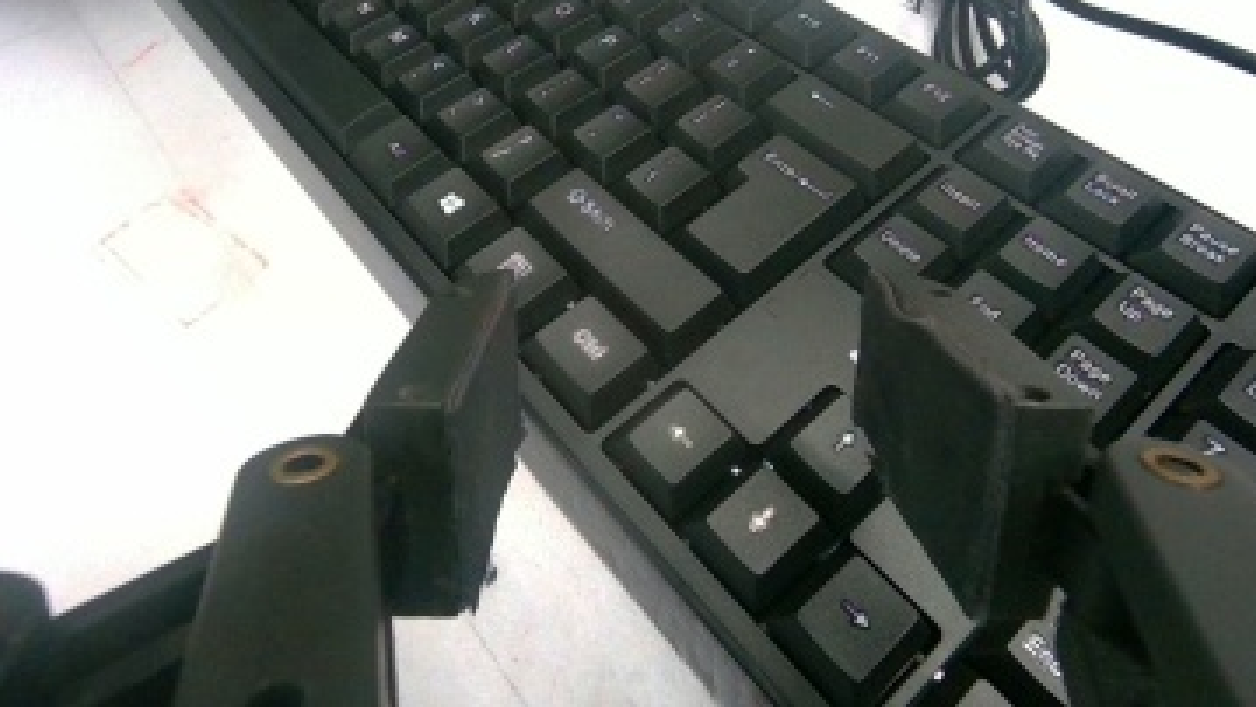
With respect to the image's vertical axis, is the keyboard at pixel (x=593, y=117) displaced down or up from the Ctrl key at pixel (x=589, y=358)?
up

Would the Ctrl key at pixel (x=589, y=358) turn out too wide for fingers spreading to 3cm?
Nope

